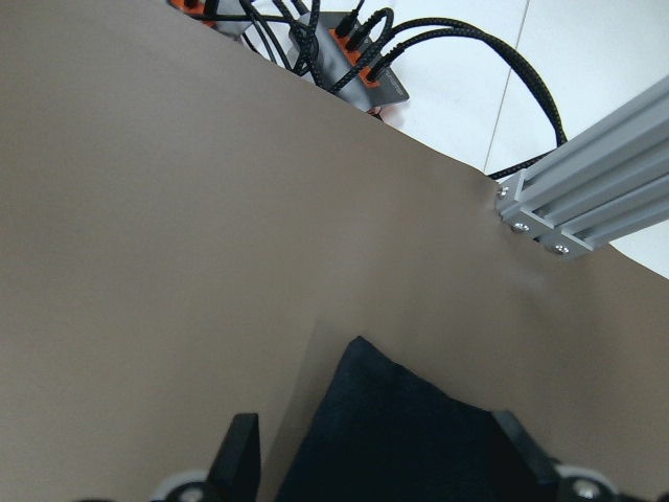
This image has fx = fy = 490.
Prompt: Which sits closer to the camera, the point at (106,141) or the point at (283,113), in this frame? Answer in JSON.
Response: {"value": "point at (106,141)"}

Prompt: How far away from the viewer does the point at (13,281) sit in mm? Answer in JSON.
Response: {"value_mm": 225}

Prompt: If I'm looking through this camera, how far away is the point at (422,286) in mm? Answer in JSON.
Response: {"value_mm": 300}

